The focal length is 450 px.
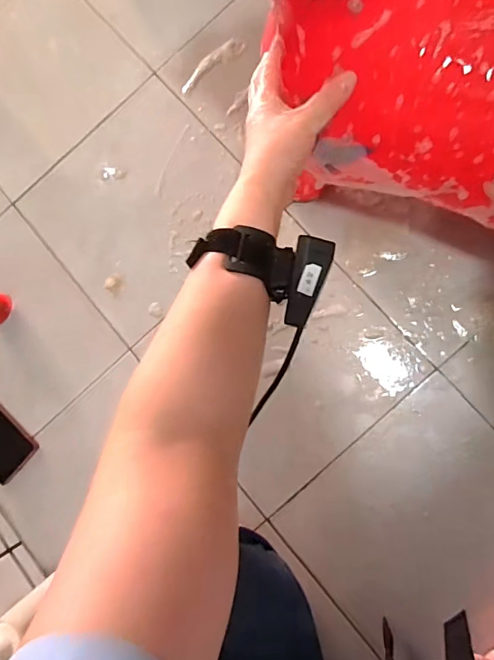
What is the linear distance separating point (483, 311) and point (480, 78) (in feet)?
1.034

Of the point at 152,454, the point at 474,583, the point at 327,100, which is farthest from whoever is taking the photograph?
the point at 474,583

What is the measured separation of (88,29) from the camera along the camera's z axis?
0.677m

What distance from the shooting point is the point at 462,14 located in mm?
343

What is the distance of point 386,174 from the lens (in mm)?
443

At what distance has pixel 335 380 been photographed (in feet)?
2.014

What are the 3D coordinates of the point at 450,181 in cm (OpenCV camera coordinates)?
(19.3, -14.2, 41.1)

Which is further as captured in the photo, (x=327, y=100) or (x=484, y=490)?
(x=484, y=490)

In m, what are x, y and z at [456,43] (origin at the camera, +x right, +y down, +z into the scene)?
(0.172, -0.236, 0.346)

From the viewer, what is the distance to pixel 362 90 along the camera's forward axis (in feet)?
1.221

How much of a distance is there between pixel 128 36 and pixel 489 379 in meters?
0.722

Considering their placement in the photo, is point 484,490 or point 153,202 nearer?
point 484,490

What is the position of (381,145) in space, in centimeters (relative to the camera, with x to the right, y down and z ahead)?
(12.7, -17.4, 40.6)

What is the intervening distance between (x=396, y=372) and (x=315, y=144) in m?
0.319

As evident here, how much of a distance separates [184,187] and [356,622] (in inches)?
23.92

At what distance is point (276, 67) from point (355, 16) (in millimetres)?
72

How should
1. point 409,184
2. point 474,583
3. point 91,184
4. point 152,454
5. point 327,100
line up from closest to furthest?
point 152,454
point 327,100
point 409,184
point 474,583
point 91,184

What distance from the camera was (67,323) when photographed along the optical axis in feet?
2.186

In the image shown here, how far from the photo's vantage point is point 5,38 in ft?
2.275

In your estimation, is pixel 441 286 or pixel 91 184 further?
pixel 91 184

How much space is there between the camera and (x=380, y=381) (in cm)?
60.2

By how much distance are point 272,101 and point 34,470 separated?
0.580m

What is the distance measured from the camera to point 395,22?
0.339 metres
